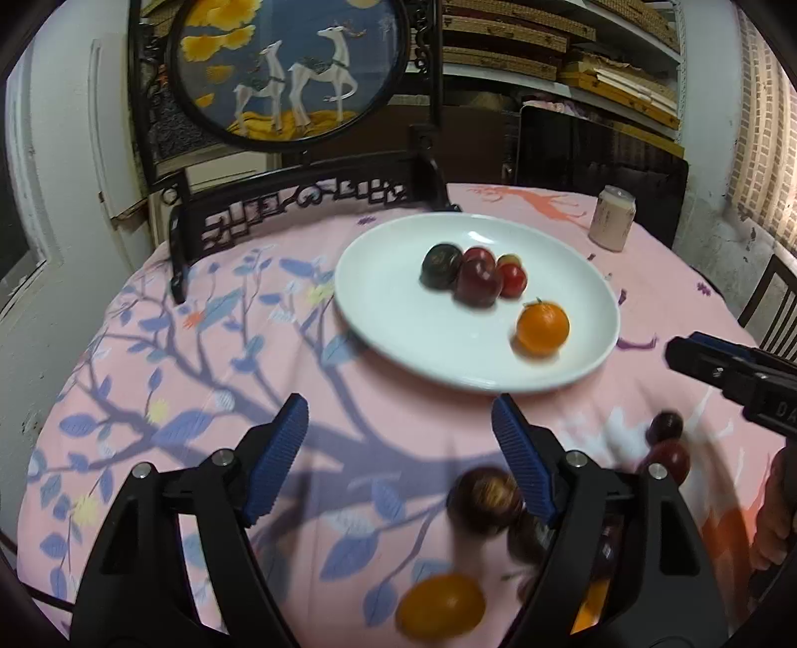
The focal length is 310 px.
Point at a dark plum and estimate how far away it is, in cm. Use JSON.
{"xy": [486, 499], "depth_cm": 12.9}
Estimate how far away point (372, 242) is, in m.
0.305
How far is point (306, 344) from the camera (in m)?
0.232
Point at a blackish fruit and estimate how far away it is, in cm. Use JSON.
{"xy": [441, 266], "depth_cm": 26.8}
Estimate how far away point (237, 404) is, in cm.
19.0
